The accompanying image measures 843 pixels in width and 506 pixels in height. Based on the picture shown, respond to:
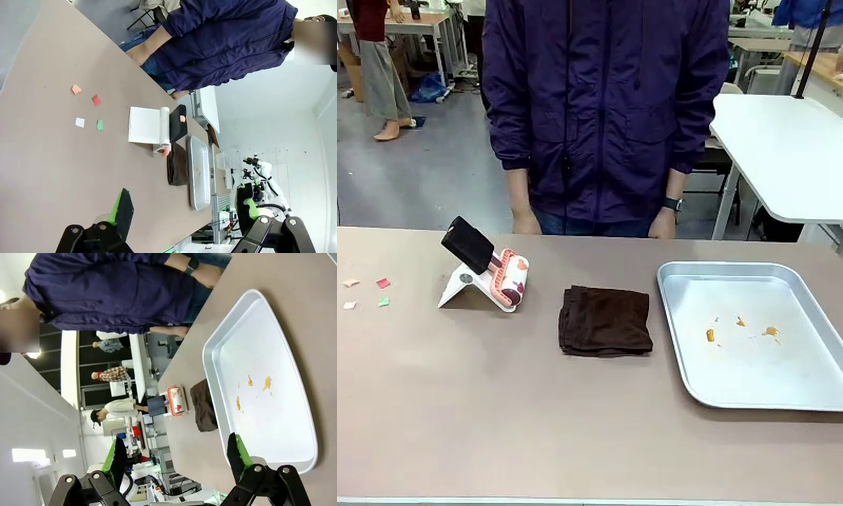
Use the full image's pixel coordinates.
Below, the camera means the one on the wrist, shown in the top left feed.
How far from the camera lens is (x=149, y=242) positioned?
1.610 ft

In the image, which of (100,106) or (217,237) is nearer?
(100,106)

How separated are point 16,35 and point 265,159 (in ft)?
14.188

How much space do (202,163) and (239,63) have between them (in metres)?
0.609

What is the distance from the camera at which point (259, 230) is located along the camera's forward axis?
78 millimetres

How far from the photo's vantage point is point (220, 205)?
222.6 centimetres

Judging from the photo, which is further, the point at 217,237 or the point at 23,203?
the point at 217,237

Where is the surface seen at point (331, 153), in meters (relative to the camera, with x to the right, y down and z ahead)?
(3.137, 0.470, 2.724)

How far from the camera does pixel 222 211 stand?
2263 mm

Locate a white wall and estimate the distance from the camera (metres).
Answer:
(295, 131), 3.538 metres

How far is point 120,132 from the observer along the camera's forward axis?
473 mm

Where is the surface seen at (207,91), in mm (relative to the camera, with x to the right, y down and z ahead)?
(336, -330, 1625)

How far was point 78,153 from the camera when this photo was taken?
1.110ft

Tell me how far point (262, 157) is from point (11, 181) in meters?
4.289

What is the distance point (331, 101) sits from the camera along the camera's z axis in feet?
8.329

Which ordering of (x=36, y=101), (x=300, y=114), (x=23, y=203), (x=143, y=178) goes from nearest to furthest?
(x=23, y=203) → (x=36, y=101) → (x=143, y=178) → (x=300, y=114)

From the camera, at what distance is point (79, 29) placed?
37.2 cm

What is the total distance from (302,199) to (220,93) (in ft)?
9.088
